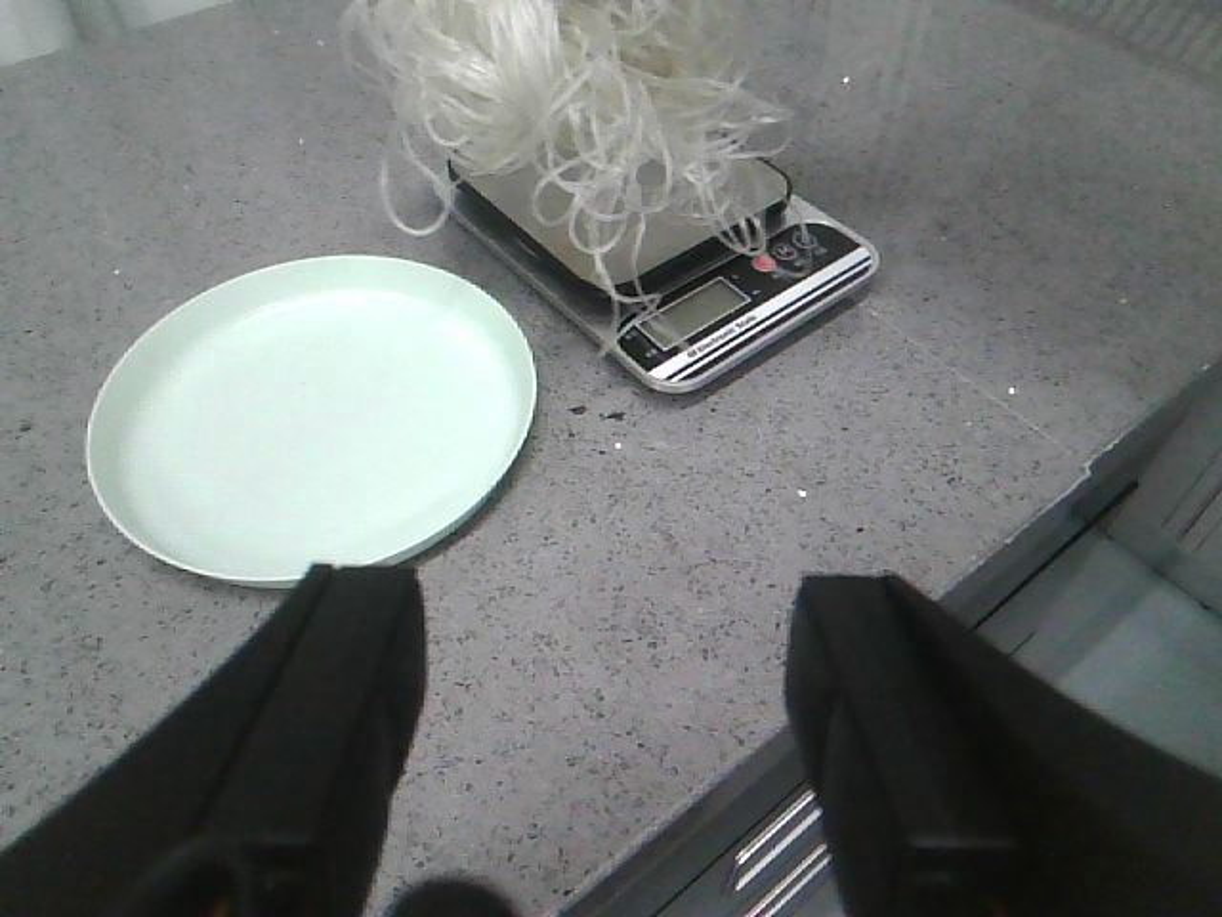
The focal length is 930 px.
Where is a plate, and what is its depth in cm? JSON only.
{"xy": [329, 409], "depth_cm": 41.3}
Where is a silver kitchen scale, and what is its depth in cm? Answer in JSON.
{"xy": [728, 304], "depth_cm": 43.5}
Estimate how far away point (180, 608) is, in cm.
35.2
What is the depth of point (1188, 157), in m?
0.556
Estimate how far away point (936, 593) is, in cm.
35.7
